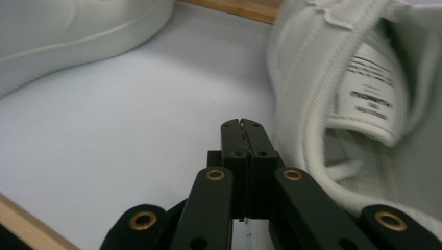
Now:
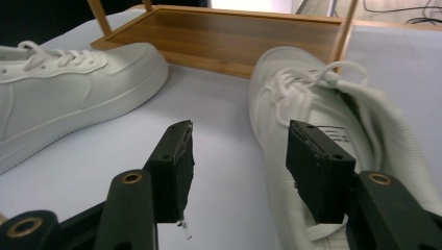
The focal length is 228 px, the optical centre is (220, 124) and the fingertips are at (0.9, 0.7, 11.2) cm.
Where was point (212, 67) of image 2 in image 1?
[226, 5]
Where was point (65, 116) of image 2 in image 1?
[43, 49]
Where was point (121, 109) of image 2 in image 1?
[115, 48]
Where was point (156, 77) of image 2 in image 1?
[159, 11]
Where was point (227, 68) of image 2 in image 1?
[245, 8]
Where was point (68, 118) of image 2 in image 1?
[47, 52]
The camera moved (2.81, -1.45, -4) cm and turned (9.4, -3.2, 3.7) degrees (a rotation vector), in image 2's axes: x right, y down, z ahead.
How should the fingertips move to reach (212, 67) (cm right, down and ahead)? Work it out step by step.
Same point in image 1: (226, 5)
Lens distortion: small
Without the rotation = (226, 5) rotated by (-9.4, 3.2, -3.7) degrees = (232, 48)
Shift in x = 232 - 212 = 20 px
Pixels from centre = 232 - 220 = 12 px
Depth = (focal length * move right - pixels from centre * move ahead) / shift = (228 * 2.81 - 12 * (-4)) / 20 = (640.68 - (-48)) / 20 = 688.68 / 20 = 34.4 cm
Right of the camera = (x - centre x) * depth / focal length = (212 - 220) * 34.4 / 228 = -1.2 cm
Down from the camera = (y - centre y) * depth / focal length = (67 - 124) * 34.4 / 228 = -8.6 cm
Offset = (right, down, depth) - fingertips = (-1.2, -8.6, 34.4) - (0.9, 0.7, 11.2) = (-2.1, -9.3, 23.2) cm
If I closed now, would that point be between the fingertips? no
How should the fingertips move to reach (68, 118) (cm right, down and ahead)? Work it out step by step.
Same point in image 1: (47, 52)
Lens distortion: small
Without the rotation = (47, 52) rotated by (-9.4, 3.2, -3.7) degrees = (69, 103)
Shift in y = 103 - 118 = -15 px
Pixels from centre = 103 - 124 = -21 px
Depth = (focal length * move down - pixels from centre * move ahead) / shift = (228 * (-1.45) - (-21) * (-4)) / (-15) = (-330.6 - 84) / (-15) = -414.6 / (-15) = 27.6 cm
Right of the camera ~ -18.6 cm
Down from the camera ~ -0.8 cm
Offset = (right, down, depth) - fingertips = (-18.6, -0.8, 27.6) - (0.9, 0.7, 11.2) = (-19.5, -1.5, 16.4) cm
If I closed now, would that point be between the fingertips? no
